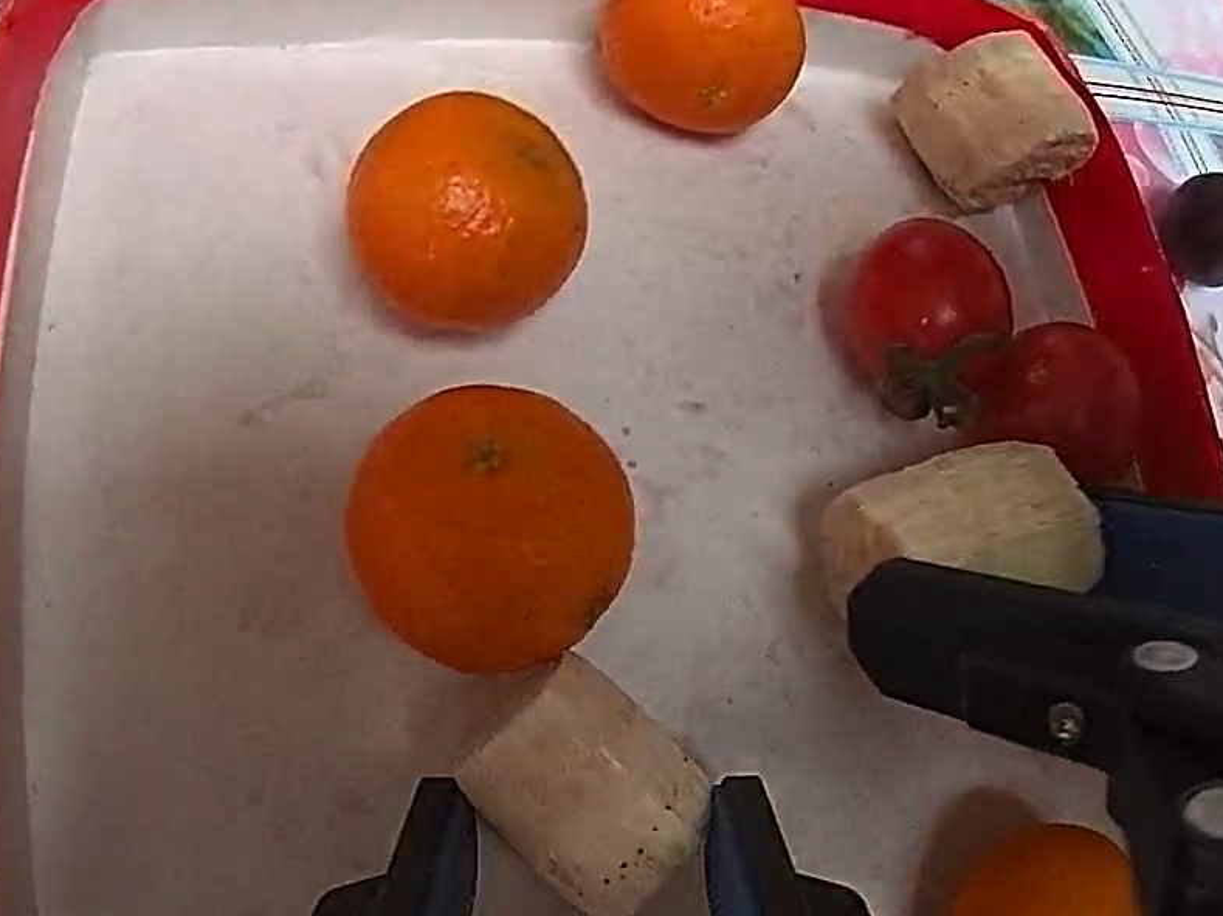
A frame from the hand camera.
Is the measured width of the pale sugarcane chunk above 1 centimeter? yes
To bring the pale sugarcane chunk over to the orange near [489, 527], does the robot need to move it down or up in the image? up
